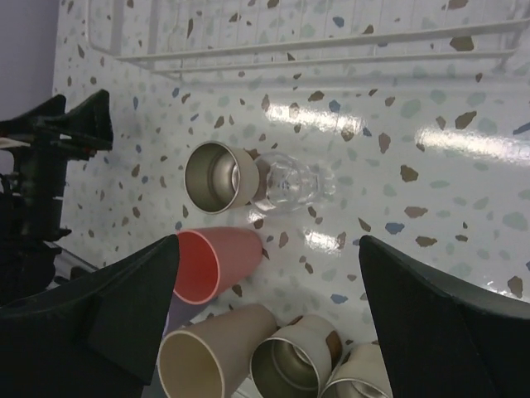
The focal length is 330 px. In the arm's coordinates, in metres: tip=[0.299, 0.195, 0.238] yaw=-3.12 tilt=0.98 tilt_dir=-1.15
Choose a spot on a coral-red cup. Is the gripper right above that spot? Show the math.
Coral-red cup: pixel (219, 256)
Going straight down, the gripper lands at: (378, 220)
Gap right in the picture ≈ -0.131 m
Gap up in the picture ≈ -0.034 m
Picture right, in the arm's axes = (cos(yaw), sin(yaw)) = (cos(-3.12), sin(-3.12)) = (-1.000, -0.022)
Picture up, in the arm's axes = (-sin(yaw), cos(yaw)) = (0.022, -1.000)
Move = gap right × picture right + gap up × picture up = -0.131 × (-1.000, -0.022) + (-0.034) × (0.022, -1.000) = (0.130, 0.037) m
Target = tip + move = (0.299, 0.195) + (0.130, 0.037) = (0.429, 0.232) m
Distance to move = √(0.130² + 0.037²) = 0.135 m
Lined up (within 0.02 m)? 0.135 ≥ 0.02, so no
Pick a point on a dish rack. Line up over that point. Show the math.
Dish rack: pixel (171, 37)
Going straight down, the gripper lands at: (378, 220)
Gap right in the picture ≈ -0.289 m
Gap up in the picture ≈ 0.261 m
Picture right, in the arm's axes = (cos(yaw), sin(yaw)) = (cos(-3.12), sin(-3.12)) = (-1.000, -0.022)
Picture up, in the arm's axes = (-sin(yaw), cos(yaw)) = (0.022, -1.000)
Move = gap right × picture right + gap up × picture up = -0.289 × (-1.000, -0.022) + 0.261 × (0.022, -1.000) = (0.295, -0.255) m
Target = tip + move = (0.299, 0.195) + (0.295, -0.255) = (0.594, -0.060) m
Distance to move = √(0.295² + (-0.255)²) = 0.390 m
Already lined up (within 0.02 m)? 0.390 ≥ 0.02, so no
